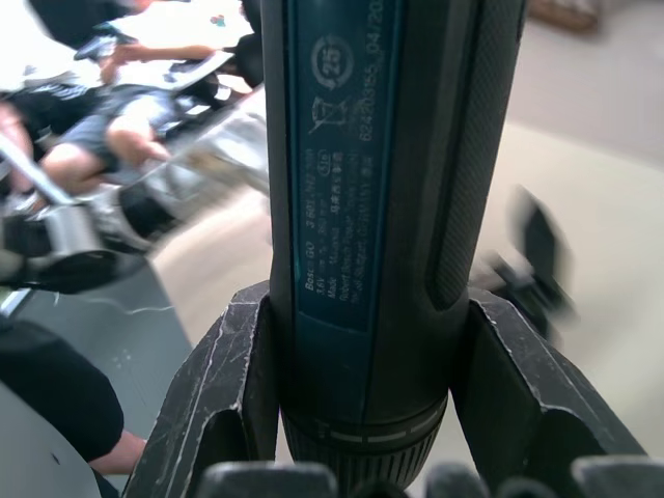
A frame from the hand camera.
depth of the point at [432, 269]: 6 centimeters.
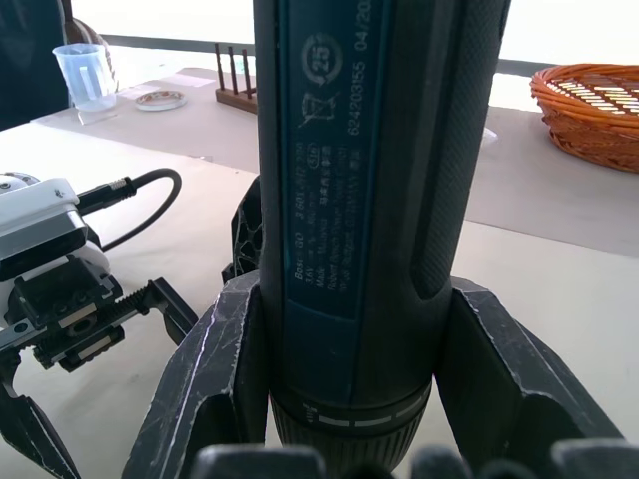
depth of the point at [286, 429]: 9 centimeters.
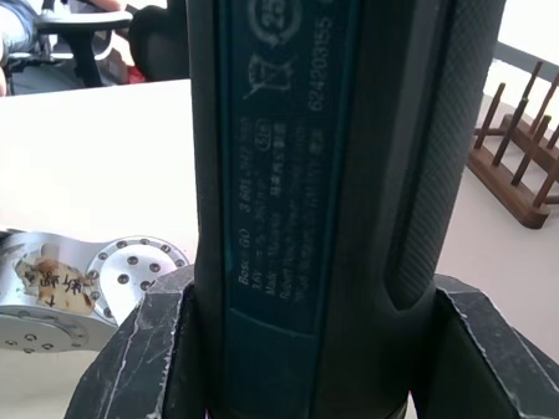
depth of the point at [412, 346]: 7 centimeters.
